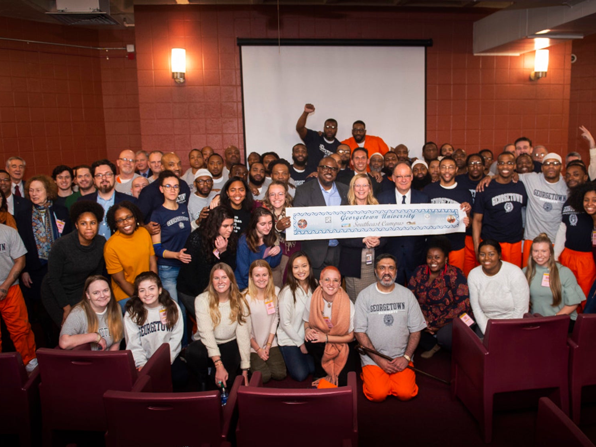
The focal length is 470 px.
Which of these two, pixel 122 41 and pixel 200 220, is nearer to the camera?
pixel 200 220

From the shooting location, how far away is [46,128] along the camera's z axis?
844 cm

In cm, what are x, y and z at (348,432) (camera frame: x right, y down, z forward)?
(25, 102, 227)

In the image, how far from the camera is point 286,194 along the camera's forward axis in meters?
4.43

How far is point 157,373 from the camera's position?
2939 millimetres

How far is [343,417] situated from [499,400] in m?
1.65

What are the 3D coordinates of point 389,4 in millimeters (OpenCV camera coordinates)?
(1313, -3118, 6552)

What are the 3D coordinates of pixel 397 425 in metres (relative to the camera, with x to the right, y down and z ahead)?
(0.71, 1.44, 3.29)

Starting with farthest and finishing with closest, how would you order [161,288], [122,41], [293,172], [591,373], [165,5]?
[122,41] → [165,5] → [293,172] → [161,288] → [591,373]

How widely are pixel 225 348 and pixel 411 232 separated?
79.6 inches

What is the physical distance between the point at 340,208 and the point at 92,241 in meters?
2.14

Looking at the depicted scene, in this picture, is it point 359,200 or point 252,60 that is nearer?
point 359,200

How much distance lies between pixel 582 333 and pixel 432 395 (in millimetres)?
1245

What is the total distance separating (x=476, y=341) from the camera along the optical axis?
9.99 feet

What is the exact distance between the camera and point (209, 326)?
3720 millimetres

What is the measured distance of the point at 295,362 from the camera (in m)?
3.95

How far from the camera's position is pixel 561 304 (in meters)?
3.81

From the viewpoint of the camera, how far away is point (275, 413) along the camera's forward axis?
2.29m

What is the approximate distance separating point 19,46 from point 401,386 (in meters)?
8.11

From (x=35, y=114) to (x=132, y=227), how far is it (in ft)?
18.4

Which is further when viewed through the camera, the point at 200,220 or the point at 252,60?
the point at 252,60

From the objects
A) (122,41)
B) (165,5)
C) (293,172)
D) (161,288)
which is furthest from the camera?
(122,41)

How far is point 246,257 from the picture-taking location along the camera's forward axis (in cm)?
410
